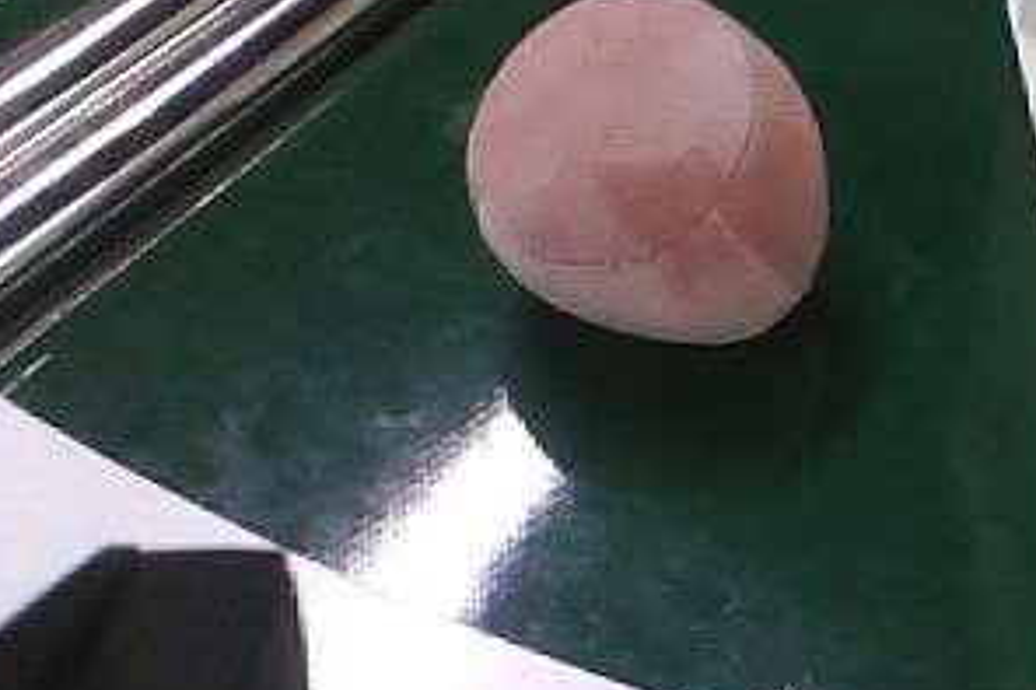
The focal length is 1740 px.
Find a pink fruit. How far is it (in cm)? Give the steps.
Pixel: (649, 162)
Opposite edges: (467, 166), (827, 166)
Size in pixels = 827 - 467 = 360 px
Real size ~ 8.4 cm
Depth = focal length * real size / size in pixels = 1740 * 8.4 / 360 = 40.6 cm
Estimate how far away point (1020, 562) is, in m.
0.385
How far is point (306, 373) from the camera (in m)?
0.438
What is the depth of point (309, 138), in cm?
49.8
